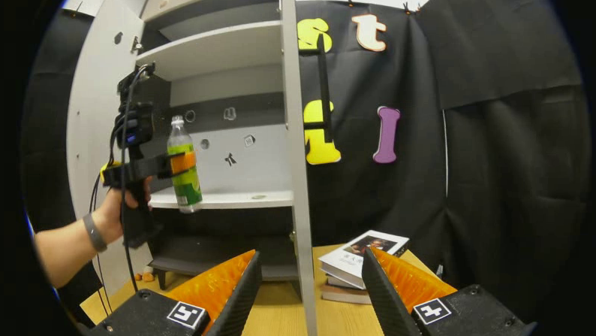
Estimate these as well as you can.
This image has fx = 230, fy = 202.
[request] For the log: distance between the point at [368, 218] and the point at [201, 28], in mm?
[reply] Estimated: 1212 mm.
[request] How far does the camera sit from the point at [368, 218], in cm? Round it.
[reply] It's 105 cm away.
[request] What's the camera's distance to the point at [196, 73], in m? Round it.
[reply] Somewhere near 0.73 m.
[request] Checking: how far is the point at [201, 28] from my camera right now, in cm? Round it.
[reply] About 63 cm from the camera.
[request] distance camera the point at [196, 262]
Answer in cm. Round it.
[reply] Roughly 57 cm.
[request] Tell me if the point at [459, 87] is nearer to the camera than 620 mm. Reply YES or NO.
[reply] NO
